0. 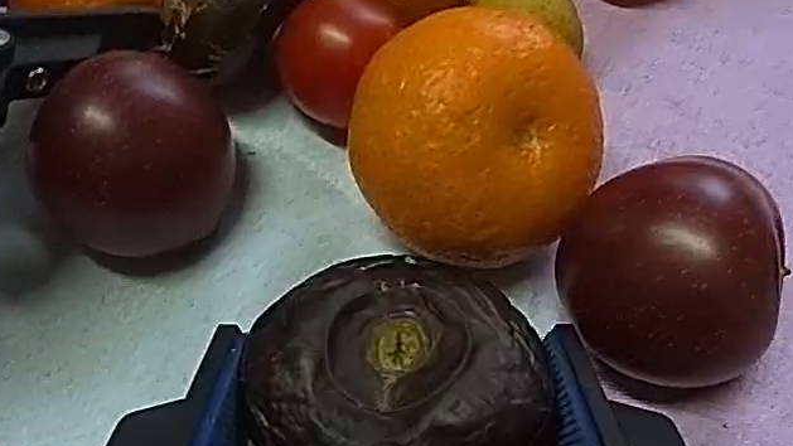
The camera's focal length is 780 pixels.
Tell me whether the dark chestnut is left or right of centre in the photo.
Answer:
right
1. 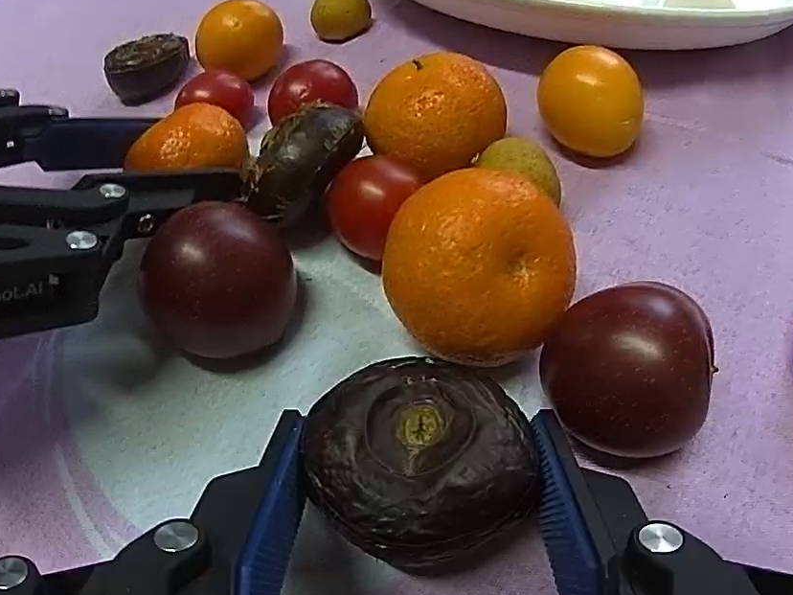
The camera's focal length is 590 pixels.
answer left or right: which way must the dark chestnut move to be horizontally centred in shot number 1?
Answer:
left
